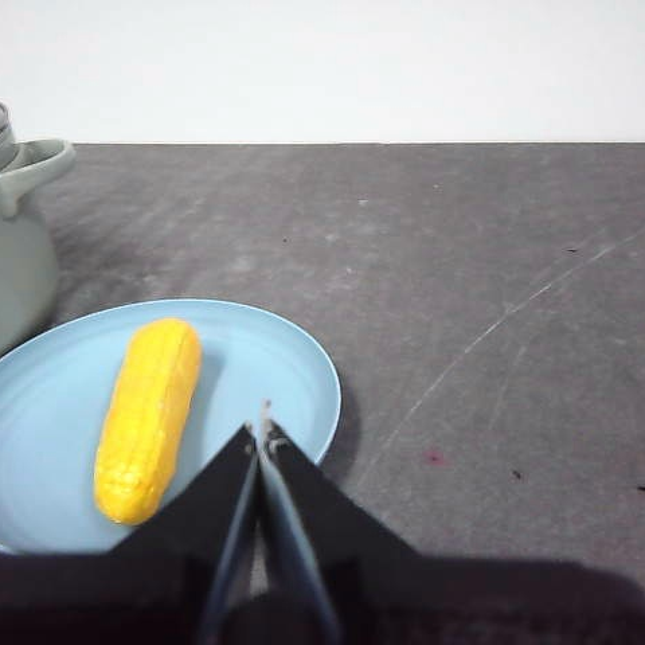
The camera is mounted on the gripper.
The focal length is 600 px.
Say how far the corn seen at (148, 417) is from the plate seen at (10, 444).
~89 mm.

Tell me if the corn would slide into a 72 mm opening without touching the sides. (Y/N)
Y.

Estimate depth: the plate.
~314 mm.

Estimate the distance from the camera to the corn.
~277 mm.

